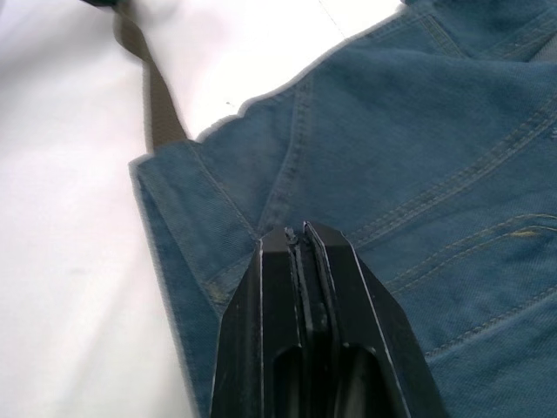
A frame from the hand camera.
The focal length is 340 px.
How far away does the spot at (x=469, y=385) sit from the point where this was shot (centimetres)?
12.1 cm
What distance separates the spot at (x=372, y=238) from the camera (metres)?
0.160 m
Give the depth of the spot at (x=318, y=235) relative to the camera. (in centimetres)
7.8 cm
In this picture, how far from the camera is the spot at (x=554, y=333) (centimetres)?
13.3 cm
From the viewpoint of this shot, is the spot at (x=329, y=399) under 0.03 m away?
No
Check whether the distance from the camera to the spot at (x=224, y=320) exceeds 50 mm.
Yes
